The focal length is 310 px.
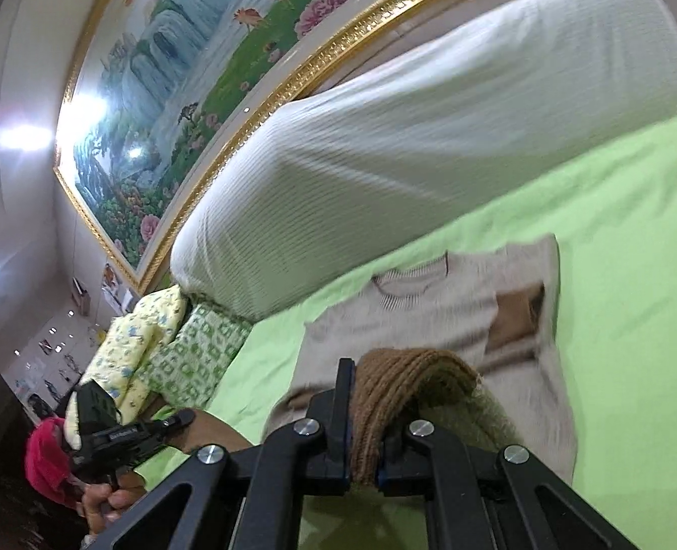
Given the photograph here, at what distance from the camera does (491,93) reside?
370 millimetres

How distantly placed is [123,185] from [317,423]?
1.364m

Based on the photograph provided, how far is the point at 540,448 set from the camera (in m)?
0.175

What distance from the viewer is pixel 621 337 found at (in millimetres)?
179

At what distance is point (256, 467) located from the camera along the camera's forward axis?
0.204ft

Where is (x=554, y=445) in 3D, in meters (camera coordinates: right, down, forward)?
(0.160, 0.128, 0.166)

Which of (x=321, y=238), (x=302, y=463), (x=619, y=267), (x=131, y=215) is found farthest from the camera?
(x=131, y=215)

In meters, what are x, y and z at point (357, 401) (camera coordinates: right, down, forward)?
(0.005, 0.039, 0.090)

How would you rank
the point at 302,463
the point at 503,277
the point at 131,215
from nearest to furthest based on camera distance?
the point at 302,463 → the point at 503,277 → the point at 131,215

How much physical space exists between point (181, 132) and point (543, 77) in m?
0.948

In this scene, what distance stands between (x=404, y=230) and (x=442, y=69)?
28.4 cm

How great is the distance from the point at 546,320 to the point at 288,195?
466 mm

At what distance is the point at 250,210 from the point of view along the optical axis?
605 mm

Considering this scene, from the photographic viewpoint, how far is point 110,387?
63.4 centimetres

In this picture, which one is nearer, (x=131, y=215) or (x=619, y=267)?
(x=619, y=267)

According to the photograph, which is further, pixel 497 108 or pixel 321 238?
pixel 321 238

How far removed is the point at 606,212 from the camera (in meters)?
0.275

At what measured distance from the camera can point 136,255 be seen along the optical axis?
1241mm

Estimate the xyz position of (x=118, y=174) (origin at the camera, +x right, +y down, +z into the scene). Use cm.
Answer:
(-92.1, -42.3, 100.9)

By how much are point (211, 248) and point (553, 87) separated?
29.89 inches

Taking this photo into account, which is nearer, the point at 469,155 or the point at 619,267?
the point at 619,267

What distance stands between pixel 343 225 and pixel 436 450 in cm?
51.0

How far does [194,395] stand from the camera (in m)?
0.710
